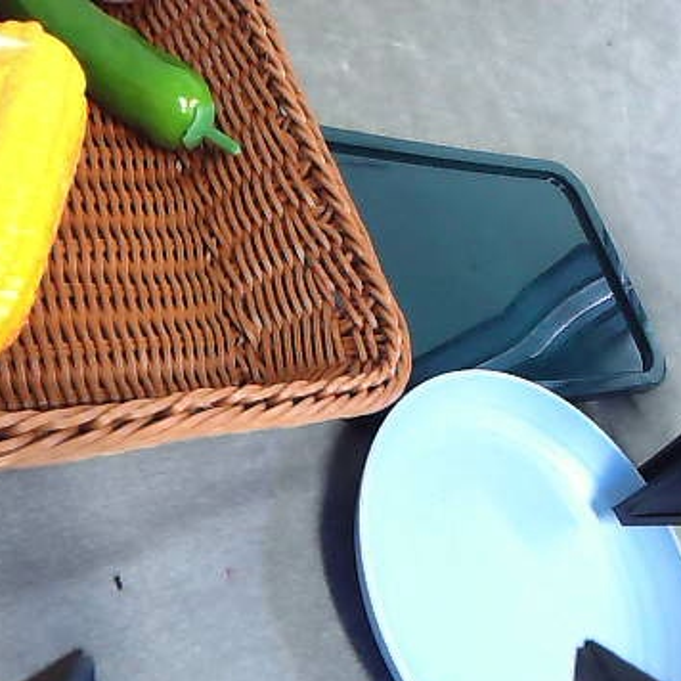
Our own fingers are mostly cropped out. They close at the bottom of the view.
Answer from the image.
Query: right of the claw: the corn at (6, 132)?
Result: Nope.
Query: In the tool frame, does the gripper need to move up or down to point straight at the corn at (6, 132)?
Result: Up.
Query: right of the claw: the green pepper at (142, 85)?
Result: Nope.
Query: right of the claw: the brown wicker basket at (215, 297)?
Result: Nope.
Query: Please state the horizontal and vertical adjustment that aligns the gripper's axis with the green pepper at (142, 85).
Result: 7.7 cm left, then 8.9 cm up.
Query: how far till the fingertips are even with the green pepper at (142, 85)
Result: Around 26.6 cm.
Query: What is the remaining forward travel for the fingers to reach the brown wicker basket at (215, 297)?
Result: Around 25.3 cm.
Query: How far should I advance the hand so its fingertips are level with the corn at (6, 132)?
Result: Around 18.5 cm.
